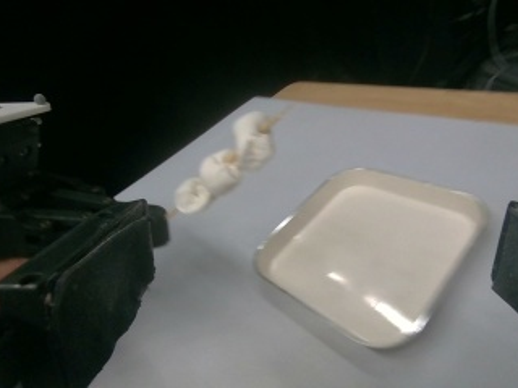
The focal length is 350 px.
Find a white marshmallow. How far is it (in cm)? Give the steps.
Position in the image: (191, 196)
Endpoints: (180, 185), (202, 208)
Size in the image = √((202 - 180)² + (208 - 185)²) = 32 px
Physical size ≈ 1.9 cm
Depth = focal length · physical size / size in the image = 350 · 1.9 / 32 = 20.8 cm
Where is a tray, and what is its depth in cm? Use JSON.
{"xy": [363, 254], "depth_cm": 29.0}
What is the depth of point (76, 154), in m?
1.003
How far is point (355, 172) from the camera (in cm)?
35.2
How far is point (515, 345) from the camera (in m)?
0.203
